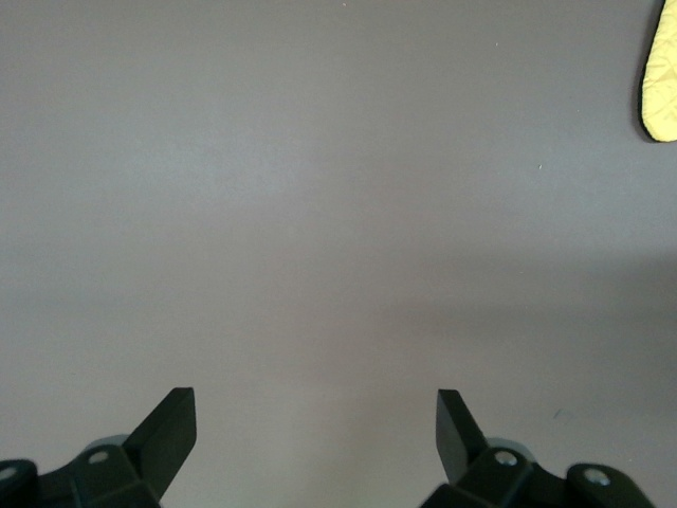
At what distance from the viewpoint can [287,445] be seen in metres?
0.653

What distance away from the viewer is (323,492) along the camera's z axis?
66.2 centimetres

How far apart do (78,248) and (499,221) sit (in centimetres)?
63.4

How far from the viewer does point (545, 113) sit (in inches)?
22.65

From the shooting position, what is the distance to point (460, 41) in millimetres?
566

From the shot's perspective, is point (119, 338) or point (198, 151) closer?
point (198, 151)

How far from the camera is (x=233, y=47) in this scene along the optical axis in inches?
22.68

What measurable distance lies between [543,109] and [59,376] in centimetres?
84.0

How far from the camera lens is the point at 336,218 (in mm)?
602

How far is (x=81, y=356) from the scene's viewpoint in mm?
644

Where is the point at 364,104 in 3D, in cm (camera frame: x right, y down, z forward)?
(3.2, -21.9, 58.0)

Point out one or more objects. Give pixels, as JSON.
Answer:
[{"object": "oven mitts", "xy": [661, 79]}]

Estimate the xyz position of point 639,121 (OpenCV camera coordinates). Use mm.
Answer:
(419, -194, 572)

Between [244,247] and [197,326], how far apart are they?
0.146m

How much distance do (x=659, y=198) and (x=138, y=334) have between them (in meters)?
0.804

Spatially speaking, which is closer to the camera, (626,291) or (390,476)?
(626,291)

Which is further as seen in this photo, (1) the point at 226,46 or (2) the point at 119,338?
(2) the point at 119,338

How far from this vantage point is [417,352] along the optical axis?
2.054ft
